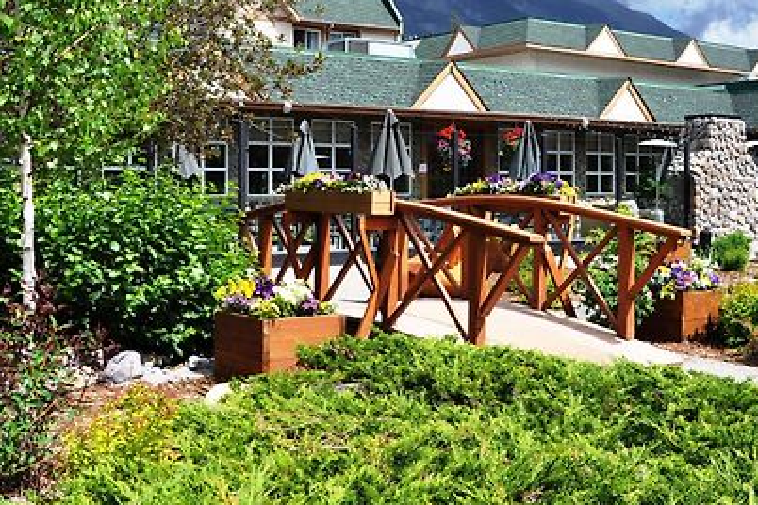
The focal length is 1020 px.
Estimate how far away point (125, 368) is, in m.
7.68
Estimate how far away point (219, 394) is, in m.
6.48
